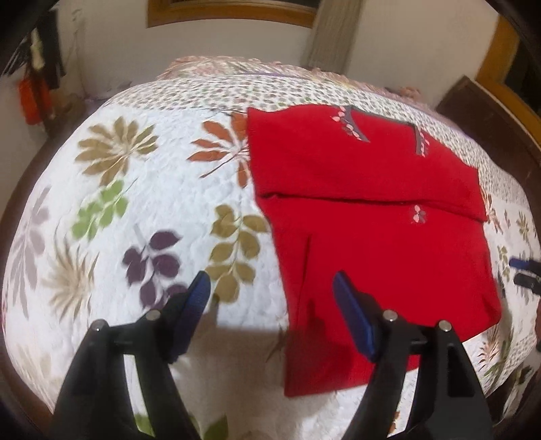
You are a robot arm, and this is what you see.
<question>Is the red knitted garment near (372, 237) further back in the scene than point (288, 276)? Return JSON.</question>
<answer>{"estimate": true}</answer>
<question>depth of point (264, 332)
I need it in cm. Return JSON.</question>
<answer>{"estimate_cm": 15.5}</answer>
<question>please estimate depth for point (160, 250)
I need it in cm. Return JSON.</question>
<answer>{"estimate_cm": 16.1}</answer>
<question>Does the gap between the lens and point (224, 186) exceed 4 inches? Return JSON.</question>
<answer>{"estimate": true}</answer>
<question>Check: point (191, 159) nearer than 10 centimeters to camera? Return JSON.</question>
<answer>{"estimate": false}</answer>
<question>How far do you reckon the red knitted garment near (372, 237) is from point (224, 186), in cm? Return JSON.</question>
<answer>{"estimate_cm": 17.4}</answer>
